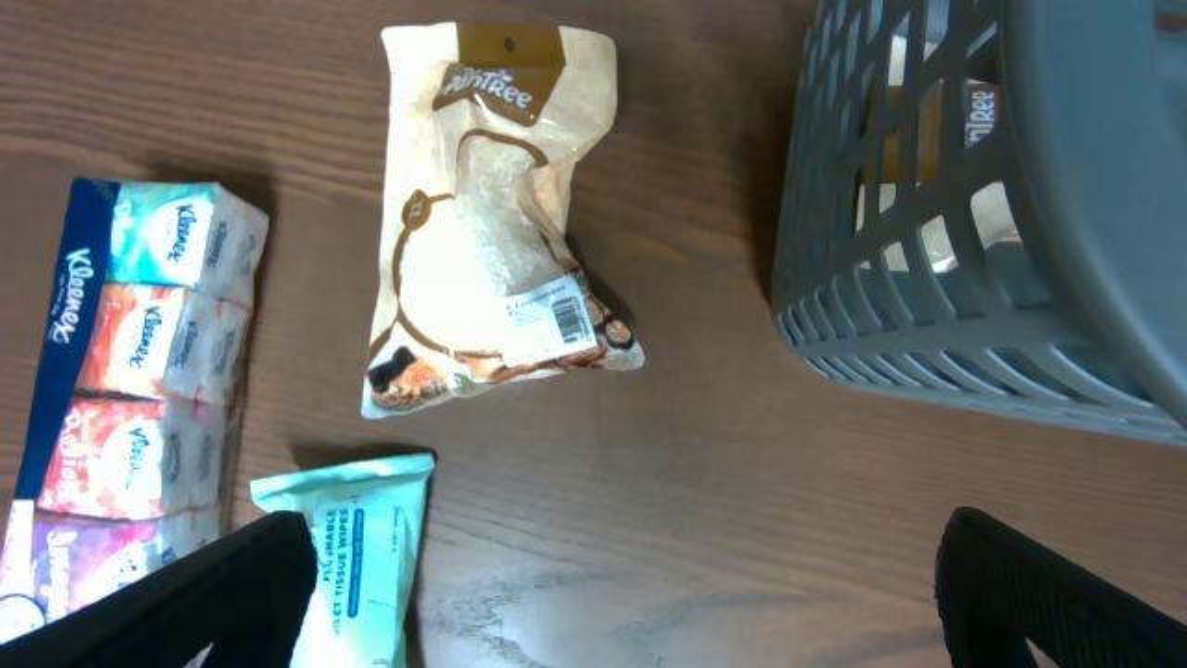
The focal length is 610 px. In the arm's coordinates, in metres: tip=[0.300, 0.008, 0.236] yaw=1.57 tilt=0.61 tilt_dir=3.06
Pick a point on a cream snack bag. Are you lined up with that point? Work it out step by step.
Cream snack bag: at (492, 316)
Going straight down, the gripper lands at: (571, 460)
Error right in the image ≈ -0.043 m
Error up in the image ≈ 0.076 m
Image right, in the arm's axes = (cos(yaw), sin(yaw)) = (cos(1.57), sin(1.57)) = (0.001, 1.000)
Image up, in the arm's axes = (-sin(yaw), cos(yaw)) = (-1.000, 0.001)
Move = error right · image right + error up · image up = -0.043 · (0.001, 1.000) + 0.076 · (-1.000, 0.001) = (-0.076, -0.043) m
Target = tip + move = (0.300, 0.008) + (-0.076, -0.043) = (0.224, -0.035) m
Distance to move = √((-0.076)² + (-0.043)²) = 0.087 m
Lined up (within 0.02 m)? 0.087 ≥ 0.02, so no
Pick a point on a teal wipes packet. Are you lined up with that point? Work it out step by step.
Teal wipes packet: at (360, 500)
Going straight down, the gripper lands at: (571, 460)
Error right in the image ≈ -0.106 m
Error up in the image ≈ -0.019 m
Image right, in the arm's axes = (cos(yaw), sin(yaw)) = (cos(1.57), sin(1.57)) = (0.001, 1.000)
Image up, in the arm's axes = (-sin(yaw), cos(yaw)) = (-1.000, 0.001)
Move = error right · image right + error up · image up = -0.106 · (0.001, 1.000) + (-0.019) · (-1.000, 0.001) = (0.019, -0.106) m
Target = tip + move = (0.300, 0.008) + (0.019, -0.106) = (0.319, -0.098) m
Distance to move = √(0.019² + (-0.106)²) = 0.108 m
Lined up (within 0.02 m)? 0.108 ≥ 0.02, so no
